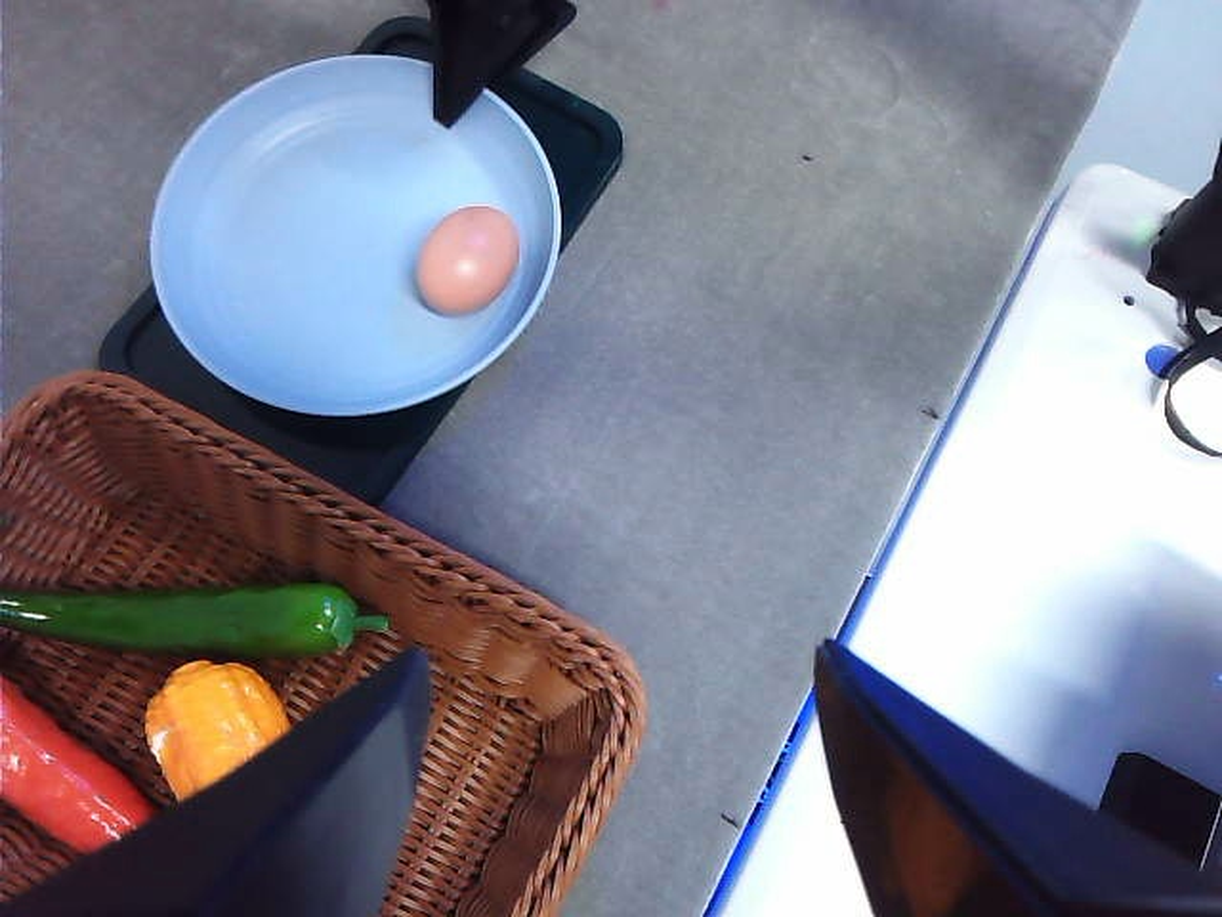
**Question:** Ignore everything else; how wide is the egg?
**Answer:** 4.9 cm.

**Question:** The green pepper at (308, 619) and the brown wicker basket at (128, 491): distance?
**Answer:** 12.6 cm.

